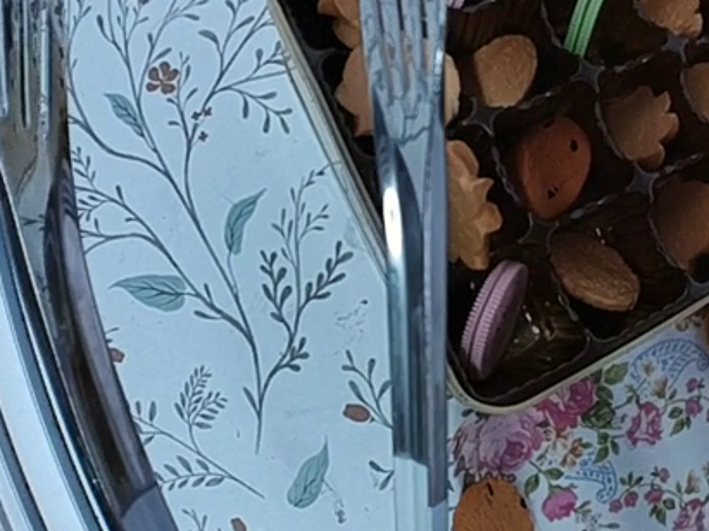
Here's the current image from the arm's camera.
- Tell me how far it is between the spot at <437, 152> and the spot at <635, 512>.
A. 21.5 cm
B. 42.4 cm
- A. 21.5 cm
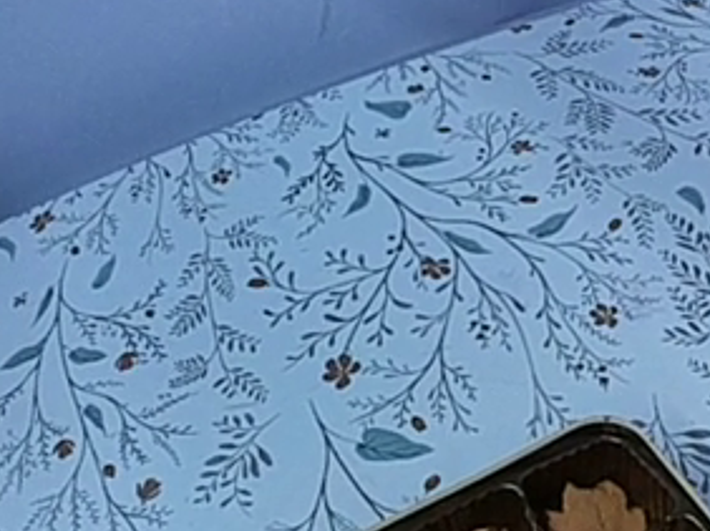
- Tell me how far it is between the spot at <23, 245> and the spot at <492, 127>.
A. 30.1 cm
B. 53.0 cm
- A. 30.1 cm
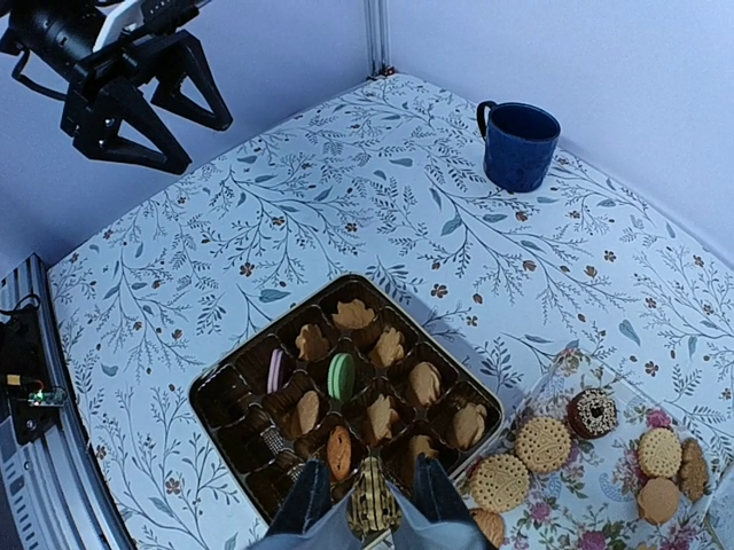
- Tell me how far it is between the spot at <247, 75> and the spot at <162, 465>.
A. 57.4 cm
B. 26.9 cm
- A. 57.4 cm
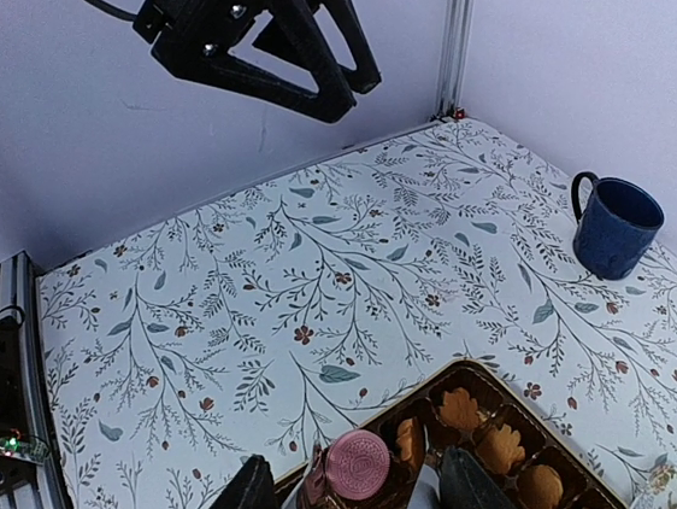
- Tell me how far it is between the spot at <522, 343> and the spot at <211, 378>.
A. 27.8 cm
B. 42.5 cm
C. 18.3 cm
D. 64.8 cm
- A. 27.8 cm
